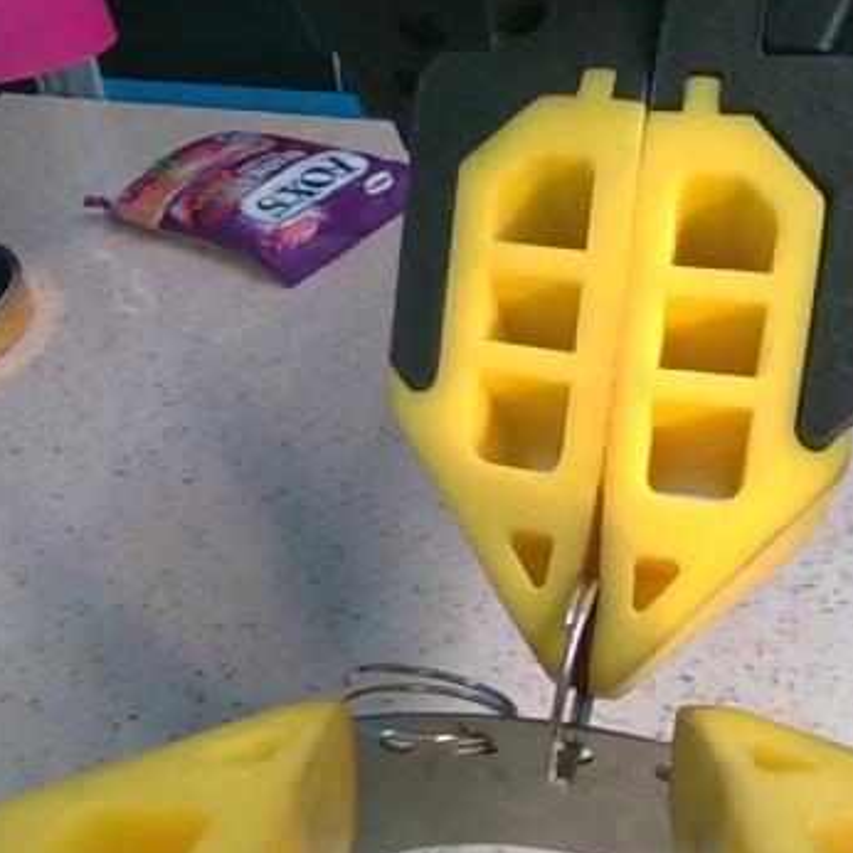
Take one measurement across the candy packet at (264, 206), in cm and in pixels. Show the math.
Physical size ≈ 15.0 cm
Opposite edges: (133, 182), (378, 228)
Size in the image = √((378 - 133)² + (228 - 182)²) = 249 px
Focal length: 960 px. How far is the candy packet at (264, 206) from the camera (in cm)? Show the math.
Depth = focal length × physical size / size in the image = 960 × 15.0 / 249 = 57.8 cm
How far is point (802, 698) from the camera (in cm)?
29.8
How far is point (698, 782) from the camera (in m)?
0.086
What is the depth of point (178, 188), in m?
0.555
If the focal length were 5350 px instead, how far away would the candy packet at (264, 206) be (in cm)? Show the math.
Depth = focal length × physical size / size in the image = 5350 × 15.0 / 249 = 322.3 cm
